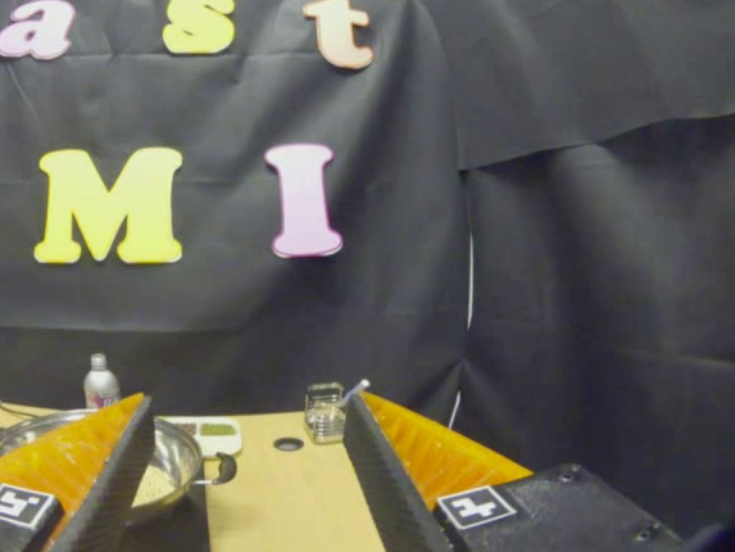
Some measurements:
**distance from the pot @ x=180, y=457 to the spot at x=87, y=244, in inches?**
Just about 26.1 in.

**distance from the spot at x=169, y=484 to the spot at x=340, y=120, in inches?**
Just about 41.4 in.

**distance from the spot at x=518, y=189 to the spot at x=393, y=295, in inches?**
Just about 18.1 in.

**distance from the spot at x=452, y=313 to the spot at x=382, y=131, in inches?**
Just about 24.2 in.

**What's the distance to the pot @ x=180, y=457 from the camera position, in inches?**
It's about 17.9 in away.

**Which is nearer in depth, the spot at x=87, y=244 or the spot at x=518, y=189?**
That's the spot at x=87, y=244.

